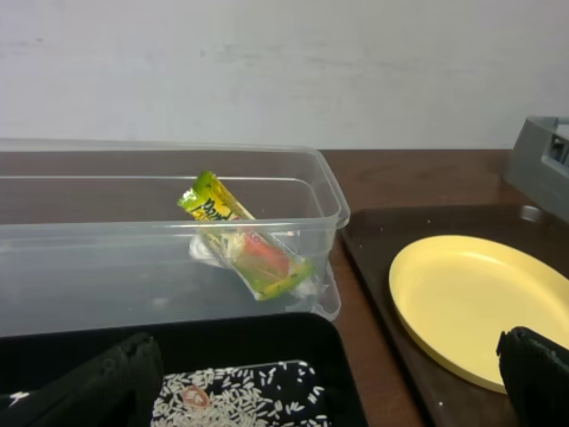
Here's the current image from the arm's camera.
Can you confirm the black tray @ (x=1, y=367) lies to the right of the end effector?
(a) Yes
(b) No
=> b
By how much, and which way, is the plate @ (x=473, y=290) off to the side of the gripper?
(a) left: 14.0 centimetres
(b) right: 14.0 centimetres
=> b
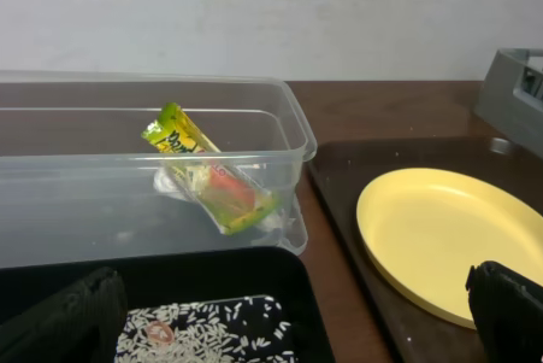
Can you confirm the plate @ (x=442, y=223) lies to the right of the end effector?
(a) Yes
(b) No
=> a
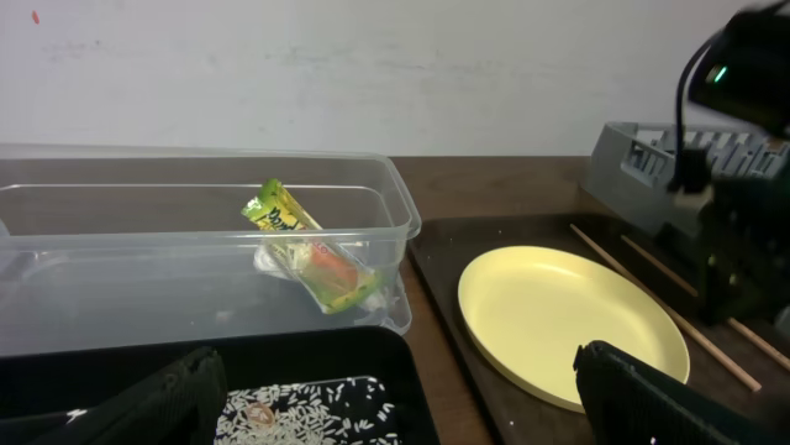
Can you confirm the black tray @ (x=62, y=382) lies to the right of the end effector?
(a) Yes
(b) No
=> b
